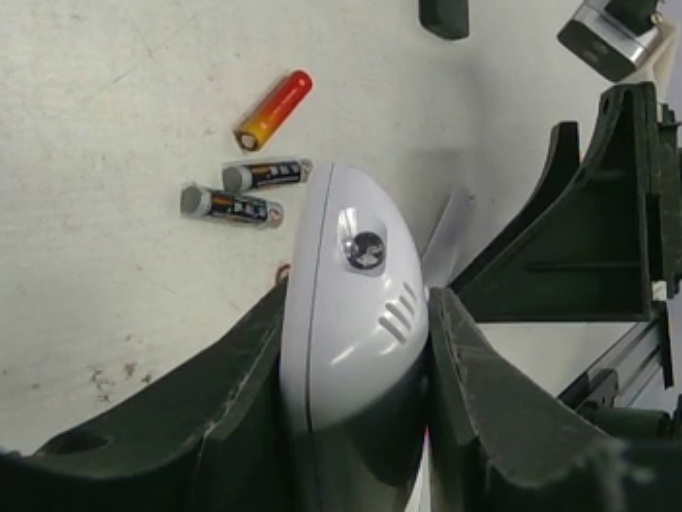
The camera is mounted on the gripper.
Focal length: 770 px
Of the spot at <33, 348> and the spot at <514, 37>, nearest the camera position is the spot at <33, 348>.
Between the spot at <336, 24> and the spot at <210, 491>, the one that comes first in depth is the spot at <210, 491>.
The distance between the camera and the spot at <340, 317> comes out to 4.3 inches.
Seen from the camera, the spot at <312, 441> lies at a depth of 4.3 inches.
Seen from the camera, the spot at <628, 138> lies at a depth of 12.3 inches.
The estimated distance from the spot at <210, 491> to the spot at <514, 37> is 18.9 inches.
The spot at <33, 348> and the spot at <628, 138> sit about 9.4 inches from each other.
